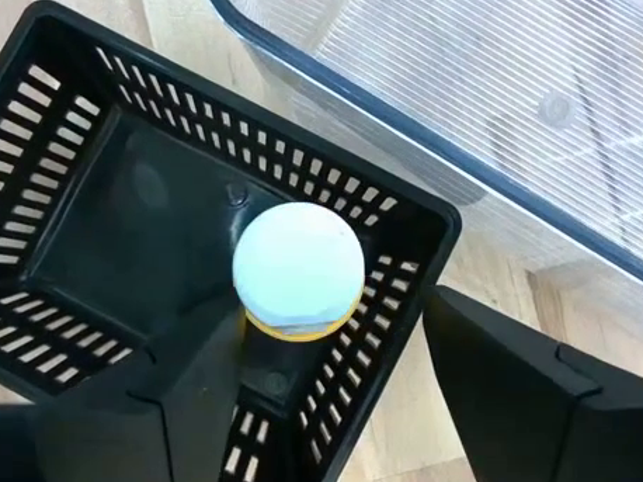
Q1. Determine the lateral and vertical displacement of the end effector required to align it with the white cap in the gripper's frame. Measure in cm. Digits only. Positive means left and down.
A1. 1.2, -1.6

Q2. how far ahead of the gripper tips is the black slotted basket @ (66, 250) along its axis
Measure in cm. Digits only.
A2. 8.2

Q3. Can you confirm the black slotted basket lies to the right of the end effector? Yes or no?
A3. No.

